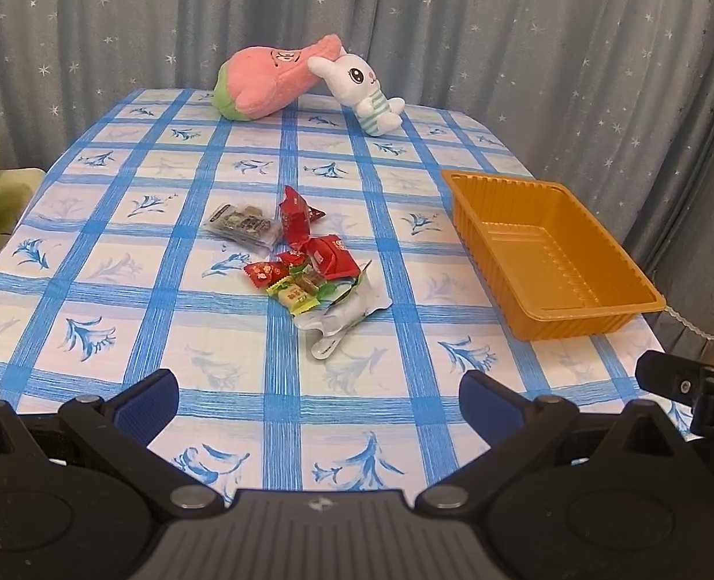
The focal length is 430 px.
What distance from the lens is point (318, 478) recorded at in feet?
0.951

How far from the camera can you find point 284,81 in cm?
67.8

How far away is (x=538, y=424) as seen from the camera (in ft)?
0.279

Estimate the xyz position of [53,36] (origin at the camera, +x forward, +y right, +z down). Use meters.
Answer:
(0.690, -0.697, -0.590)

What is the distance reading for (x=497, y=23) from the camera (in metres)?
0.873

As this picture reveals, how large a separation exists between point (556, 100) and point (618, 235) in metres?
0.526

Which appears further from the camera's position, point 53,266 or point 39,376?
point 53,266

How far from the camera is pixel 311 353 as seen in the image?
37.5 centimetres

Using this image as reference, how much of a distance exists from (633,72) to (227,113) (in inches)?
44.49

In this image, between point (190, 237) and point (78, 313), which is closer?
point (78, 313)

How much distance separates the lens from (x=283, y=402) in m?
0.333

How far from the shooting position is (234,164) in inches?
23.29

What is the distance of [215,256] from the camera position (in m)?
0.447

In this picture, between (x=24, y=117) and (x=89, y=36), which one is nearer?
(x=89, y=36)

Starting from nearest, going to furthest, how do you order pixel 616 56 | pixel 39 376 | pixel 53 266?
pixel 39 376
pixel 53 266
pixel 616 56

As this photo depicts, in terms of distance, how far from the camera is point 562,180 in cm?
125.4

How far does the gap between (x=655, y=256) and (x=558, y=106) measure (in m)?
0.762

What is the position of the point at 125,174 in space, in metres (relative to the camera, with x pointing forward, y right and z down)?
(0.535, -0.326, -0.163)

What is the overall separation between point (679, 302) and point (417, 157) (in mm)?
1143

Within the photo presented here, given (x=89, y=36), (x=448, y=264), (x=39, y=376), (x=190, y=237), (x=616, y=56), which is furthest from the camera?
(x=616, y=56)

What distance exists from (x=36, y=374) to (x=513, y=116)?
1.146 m

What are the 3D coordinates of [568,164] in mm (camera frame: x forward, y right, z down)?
(1212, 678, -385)

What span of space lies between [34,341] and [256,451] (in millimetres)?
230
